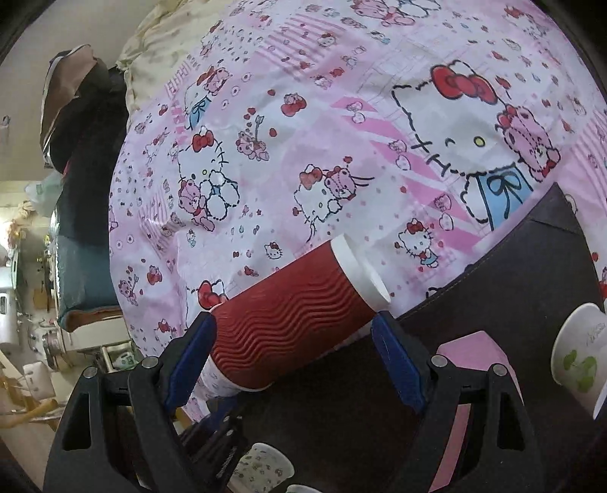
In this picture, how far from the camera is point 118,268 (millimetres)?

321 mm.

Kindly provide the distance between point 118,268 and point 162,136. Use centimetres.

25.3 cm.

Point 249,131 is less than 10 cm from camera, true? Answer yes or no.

No.

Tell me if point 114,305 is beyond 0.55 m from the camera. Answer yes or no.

No.

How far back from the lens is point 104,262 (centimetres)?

37.2 cm.

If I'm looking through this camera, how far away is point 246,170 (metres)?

0.242 m.

